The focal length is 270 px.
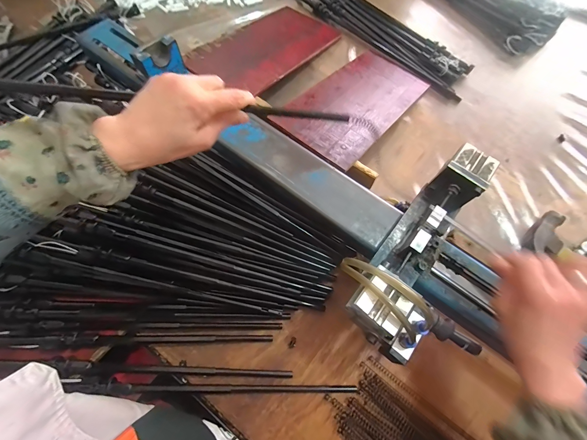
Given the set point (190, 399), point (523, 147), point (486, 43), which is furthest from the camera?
point (486, 43)

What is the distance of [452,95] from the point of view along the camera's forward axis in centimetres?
61.6

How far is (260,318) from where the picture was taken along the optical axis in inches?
16.75

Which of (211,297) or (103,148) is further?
(211,297)

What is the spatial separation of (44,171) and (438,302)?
45.2 centimetres

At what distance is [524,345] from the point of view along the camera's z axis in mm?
297

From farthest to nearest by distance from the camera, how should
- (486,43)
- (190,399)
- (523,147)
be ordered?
(486,43) > (523,147) > (190,399)

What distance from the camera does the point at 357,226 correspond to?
1.413ft

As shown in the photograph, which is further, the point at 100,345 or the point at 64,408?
the point at 100,345

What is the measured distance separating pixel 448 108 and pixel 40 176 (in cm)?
70.3

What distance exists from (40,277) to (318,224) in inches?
16.27

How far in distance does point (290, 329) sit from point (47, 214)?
32.7 cm

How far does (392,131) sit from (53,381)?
612mm

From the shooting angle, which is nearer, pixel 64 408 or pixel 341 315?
pixel 64 408

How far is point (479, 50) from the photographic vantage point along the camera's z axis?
659 mm

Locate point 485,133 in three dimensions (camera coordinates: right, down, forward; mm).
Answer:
(412, -186, 588)

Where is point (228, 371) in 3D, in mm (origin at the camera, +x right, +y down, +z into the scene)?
(-94, 220, 398)

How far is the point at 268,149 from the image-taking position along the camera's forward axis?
440mm

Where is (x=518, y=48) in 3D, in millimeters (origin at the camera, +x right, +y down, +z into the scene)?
(538, -410, 655)

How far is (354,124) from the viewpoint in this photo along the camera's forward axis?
1.634ft

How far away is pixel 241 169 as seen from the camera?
47.0 cm

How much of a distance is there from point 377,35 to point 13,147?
29.18 inches

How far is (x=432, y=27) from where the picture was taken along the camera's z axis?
2.258 feet
